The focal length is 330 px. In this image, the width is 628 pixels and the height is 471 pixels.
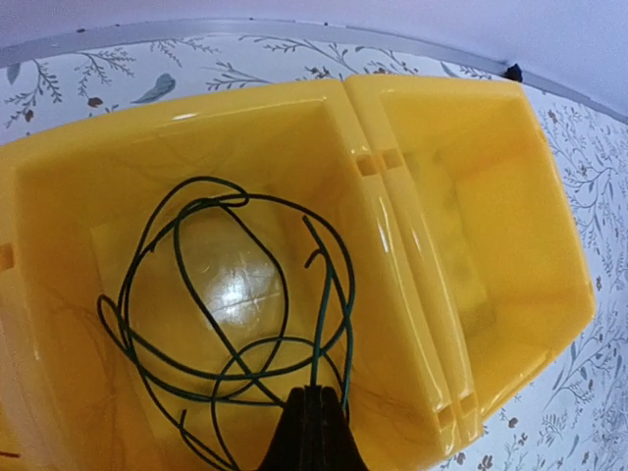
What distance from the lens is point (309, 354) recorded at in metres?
0.16

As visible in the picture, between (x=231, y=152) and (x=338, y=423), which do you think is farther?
(x=231, y=152)

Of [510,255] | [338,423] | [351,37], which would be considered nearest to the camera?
[338,423]

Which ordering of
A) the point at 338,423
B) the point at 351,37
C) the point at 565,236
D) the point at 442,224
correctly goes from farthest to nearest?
1. the point at 351,37
2. the point at 442,224
3. the point at 565,236
4. the point at 338,423

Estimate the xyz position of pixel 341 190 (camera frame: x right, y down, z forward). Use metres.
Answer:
(0.010, -0.013, 0.108)

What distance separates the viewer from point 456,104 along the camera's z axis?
13.4cm

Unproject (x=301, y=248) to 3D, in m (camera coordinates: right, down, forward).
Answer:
(-0.004, 0.009, 0.162)

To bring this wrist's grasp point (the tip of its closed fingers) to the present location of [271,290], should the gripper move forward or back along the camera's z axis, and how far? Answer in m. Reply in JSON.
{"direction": "forward", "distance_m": 0.067}

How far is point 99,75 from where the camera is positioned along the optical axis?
0.513 ft

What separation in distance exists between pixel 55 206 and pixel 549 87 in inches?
19.59

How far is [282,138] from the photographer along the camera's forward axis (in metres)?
0.12

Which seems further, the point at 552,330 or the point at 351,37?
the point at 351,37

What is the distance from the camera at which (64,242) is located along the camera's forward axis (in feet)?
0.32

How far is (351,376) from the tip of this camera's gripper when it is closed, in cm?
4.9

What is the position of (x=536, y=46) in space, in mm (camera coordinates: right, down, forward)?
(254, -208, 279)

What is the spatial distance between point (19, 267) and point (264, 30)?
8.75 inches

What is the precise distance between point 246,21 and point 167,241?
0.18 metres

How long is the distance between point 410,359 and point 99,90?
20.4 centimetres

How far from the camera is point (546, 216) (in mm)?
151

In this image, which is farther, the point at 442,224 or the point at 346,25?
the point at 346,25

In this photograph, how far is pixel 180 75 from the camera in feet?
0.56

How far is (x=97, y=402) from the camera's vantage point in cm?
8.6

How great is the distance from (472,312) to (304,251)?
12.3 cm

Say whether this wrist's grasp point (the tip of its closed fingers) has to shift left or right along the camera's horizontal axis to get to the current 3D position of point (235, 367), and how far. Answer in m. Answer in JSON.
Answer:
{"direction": "left", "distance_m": 0.036}

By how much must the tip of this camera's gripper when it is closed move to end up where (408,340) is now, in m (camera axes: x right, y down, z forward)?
(0.030, -0.018, 0.003)

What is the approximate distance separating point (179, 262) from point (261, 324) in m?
0.05

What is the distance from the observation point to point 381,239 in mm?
101
